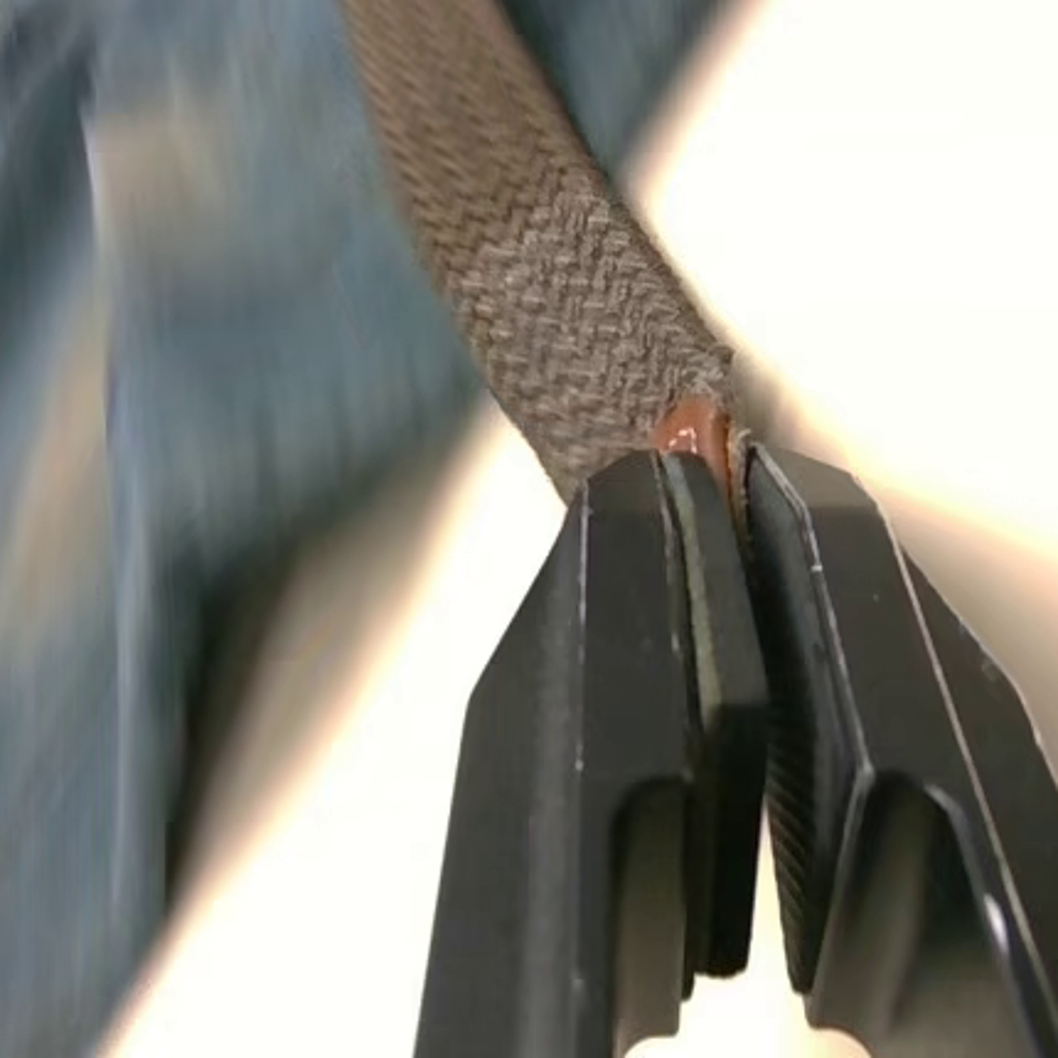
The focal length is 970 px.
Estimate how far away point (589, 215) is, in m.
0.13
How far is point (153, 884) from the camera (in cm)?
18.7
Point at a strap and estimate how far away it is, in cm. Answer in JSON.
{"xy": [594, 350], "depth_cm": 12.5}
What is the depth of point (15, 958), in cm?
20.1
